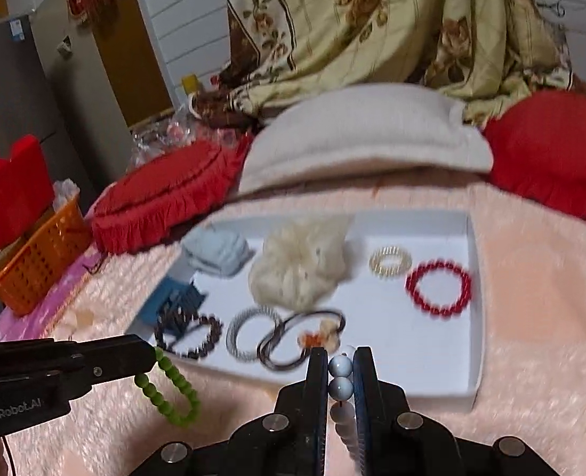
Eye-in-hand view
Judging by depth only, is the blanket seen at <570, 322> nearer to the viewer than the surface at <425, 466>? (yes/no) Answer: no
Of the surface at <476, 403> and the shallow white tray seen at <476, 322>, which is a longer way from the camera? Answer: the shallow white tray seen at <476, 322>
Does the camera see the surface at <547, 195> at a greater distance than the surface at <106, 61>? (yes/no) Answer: no
